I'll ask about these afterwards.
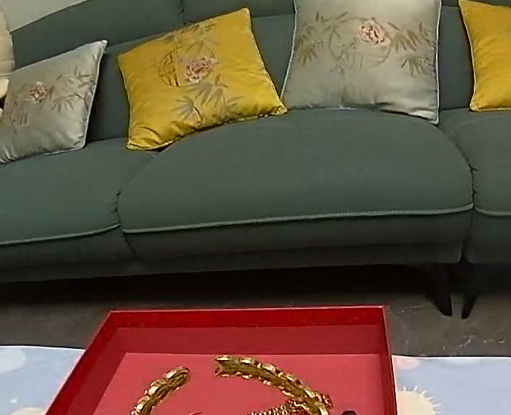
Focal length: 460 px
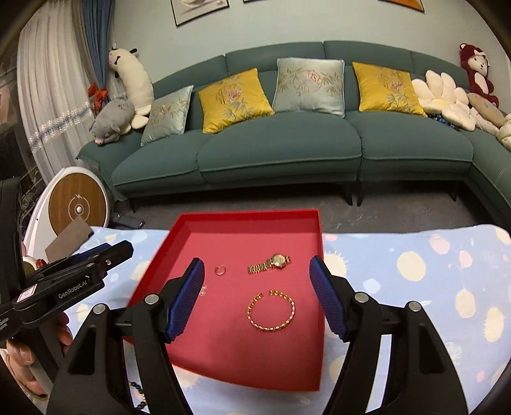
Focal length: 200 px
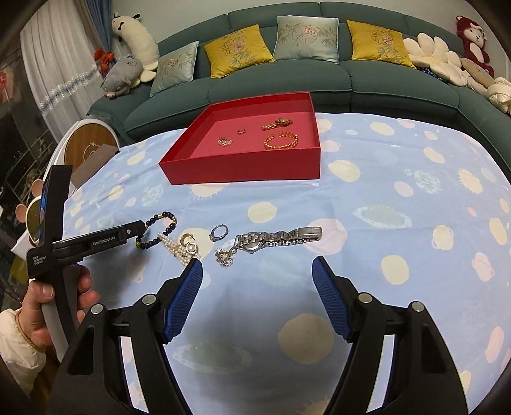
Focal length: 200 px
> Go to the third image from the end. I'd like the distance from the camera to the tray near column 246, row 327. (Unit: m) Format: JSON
{"estimate_m": 0.372}
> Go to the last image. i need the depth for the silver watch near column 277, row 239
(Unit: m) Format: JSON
{"estimate_m": 0.204}
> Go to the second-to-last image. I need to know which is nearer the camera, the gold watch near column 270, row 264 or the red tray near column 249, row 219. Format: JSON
{"estimate": "gold watch"}
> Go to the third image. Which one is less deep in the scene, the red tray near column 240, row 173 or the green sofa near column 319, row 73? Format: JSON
{"estimate": "red tray"}
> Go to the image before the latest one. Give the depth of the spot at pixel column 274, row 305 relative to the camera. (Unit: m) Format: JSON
{"estimate_m": 0.226}
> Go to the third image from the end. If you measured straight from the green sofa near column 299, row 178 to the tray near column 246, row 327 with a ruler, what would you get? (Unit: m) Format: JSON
{"estimate_m": 0.523}
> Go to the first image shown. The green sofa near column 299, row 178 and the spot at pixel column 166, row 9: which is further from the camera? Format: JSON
{"estimate": "spot at pixel column 166, row 9"}
